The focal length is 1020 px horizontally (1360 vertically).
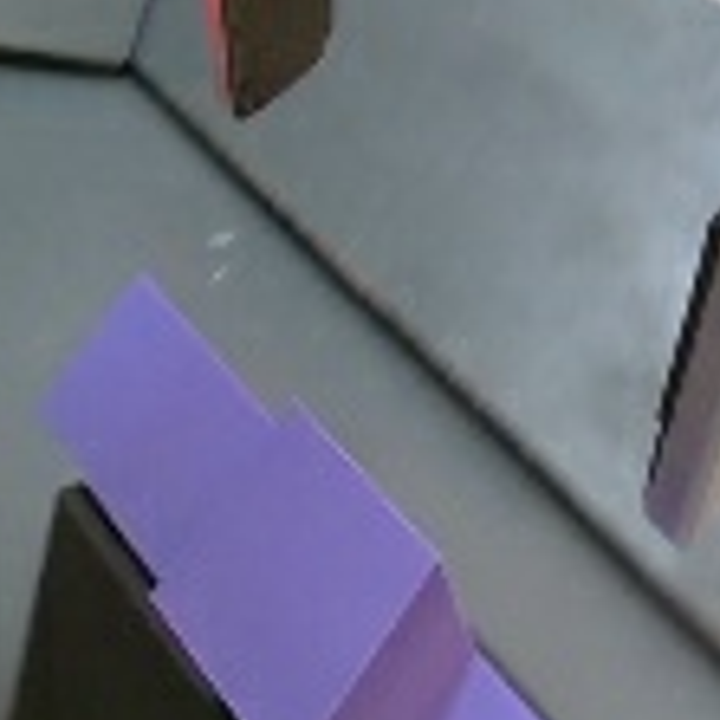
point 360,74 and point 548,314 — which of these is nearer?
point 548,314

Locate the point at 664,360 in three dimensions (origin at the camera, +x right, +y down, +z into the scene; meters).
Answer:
(0.120, 0.000, 0.397)

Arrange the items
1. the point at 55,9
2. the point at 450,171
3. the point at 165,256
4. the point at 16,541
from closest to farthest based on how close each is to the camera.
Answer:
the point at 16,541 < the point at 165,256 < the point at 450,171 < the point at 55,9

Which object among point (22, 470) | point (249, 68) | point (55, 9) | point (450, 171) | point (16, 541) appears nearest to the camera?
point (249, 68)

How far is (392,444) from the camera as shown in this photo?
370mm

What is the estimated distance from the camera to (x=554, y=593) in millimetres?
343

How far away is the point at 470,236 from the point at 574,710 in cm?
18.5

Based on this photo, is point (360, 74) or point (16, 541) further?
point (360, 74)

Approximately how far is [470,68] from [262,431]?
1.050ft

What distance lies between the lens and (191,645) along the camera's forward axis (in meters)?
0.139

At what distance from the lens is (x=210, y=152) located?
0.503 metres

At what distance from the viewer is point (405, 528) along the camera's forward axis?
0.137 meters

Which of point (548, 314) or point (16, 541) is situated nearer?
point (16, 541)

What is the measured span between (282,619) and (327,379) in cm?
24.8

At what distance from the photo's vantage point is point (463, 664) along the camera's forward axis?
160 mm

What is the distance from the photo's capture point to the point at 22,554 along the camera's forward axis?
25.1 cm

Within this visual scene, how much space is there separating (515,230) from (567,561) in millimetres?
121

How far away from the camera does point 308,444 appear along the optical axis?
146mm

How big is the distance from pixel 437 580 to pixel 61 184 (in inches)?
12.18

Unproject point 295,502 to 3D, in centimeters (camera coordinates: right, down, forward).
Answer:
(-0.9, 1.5, 14.3)

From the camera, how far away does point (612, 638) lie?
0.338 meters

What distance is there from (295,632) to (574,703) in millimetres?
188

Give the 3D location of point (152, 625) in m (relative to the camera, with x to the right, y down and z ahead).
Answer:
(-0.036, 0.035, 0.176)
